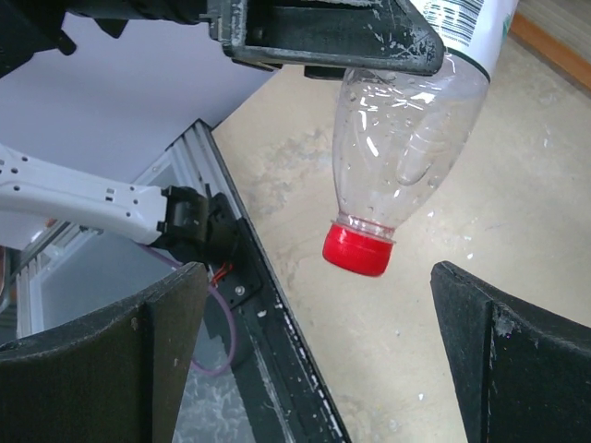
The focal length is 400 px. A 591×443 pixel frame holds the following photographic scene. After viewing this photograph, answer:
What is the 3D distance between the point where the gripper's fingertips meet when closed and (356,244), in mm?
34

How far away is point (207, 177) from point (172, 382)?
25.04 inches

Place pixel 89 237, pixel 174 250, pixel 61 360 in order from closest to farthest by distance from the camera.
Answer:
pixel 61 360, pixel 174 250, pixel 89 237

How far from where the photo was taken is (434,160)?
16.6 cm

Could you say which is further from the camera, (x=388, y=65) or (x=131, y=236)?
(x=131, y=236)

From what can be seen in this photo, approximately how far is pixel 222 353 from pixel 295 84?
17.92 inches

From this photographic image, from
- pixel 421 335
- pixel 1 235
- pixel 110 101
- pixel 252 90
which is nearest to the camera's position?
pixel 421 335

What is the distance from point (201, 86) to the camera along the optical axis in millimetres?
748

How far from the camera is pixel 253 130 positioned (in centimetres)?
71.4

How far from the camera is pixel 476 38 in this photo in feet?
0.514

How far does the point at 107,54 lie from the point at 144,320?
0.663 m

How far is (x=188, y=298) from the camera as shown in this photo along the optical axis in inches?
5.18

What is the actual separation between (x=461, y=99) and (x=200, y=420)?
0.558 meters

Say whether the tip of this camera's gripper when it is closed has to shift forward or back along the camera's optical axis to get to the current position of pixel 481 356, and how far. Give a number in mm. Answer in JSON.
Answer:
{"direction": "back", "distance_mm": 49}

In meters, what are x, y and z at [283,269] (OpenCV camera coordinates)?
(-0.017, 0.069, 0.580)

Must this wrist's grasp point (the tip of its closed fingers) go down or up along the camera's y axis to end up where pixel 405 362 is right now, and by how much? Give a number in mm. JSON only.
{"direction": "down", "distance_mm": 142}

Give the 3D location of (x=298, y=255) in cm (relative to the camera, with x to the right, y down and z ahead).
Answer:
(0.6, 4.8, 57.3)

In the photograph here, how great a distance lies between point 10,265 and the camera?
1.071 metres

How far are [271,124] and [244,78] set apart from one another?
0.136m

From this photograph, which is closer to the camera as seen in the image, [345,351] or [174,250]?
[345,351]

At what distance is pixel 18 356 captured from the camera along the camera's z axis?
64 mm

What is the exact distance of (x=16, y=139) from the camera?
68.8 cm

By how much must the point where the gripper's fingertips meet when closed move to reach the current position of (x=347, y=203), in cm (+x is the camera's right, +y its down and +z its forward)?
(1.5, -2.6, 2.8)

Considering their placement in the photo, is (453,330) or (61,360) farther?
(453,330)

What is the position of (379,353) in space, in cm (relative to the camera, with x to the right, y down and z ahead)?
(9.9, 15.6, 46.3)

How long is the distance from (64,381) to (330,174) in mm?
537

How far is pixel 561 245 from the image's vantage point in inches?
15.55
